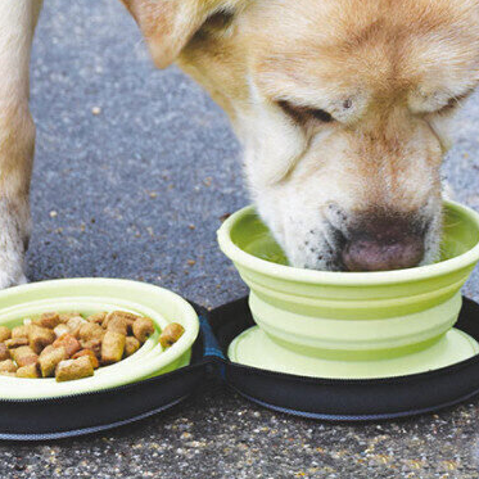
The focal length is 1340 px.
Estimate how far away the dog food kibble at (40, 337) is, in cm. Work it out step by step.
Edge pixels: (37, 325), (37, 353)
Actual span ≈ 5.4 cm
Span in the image = 353 − 325 = 28 px
Distance = focal length × actual span ÷ span in the image = 1340 × 5.4 ÷ 28 = 258.4 cm
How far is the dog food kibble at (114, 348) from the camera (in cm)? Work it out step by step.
Edge pixels: (111, 328), (111, 364)
Actual span ≈ 6.7 cm
Span in the image = 364 − 328 = 36 px
Distance = focal length × actual span ÷ span in the image = 1340 × 6.7 ÷ 36 = 249.4 cm
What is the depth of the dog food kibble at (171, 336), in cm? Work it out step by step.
Edge pixels: (160, 345), (181, 324)
Actual span ≈ 5.6 cm
Span in the image = √((181 − 160)² + (345 − 324)²) = 30 px
Distance = focal length × actual span ÷ span in the image = 1340 × 5.6 ÷ 30 = 250.1 cm
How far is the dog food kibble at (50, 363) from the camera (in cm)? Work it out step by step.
Edge pixels: (62, 346), (41, 375)
Actual span ≈ 6.7 cm
Span in the image = √((62 − 41)² + (375 − 346)²) = 36 px
Distance = focal length × actual span ÷ span in the image = 1340 × 6.7 ÷ 36 = 249.4 cm
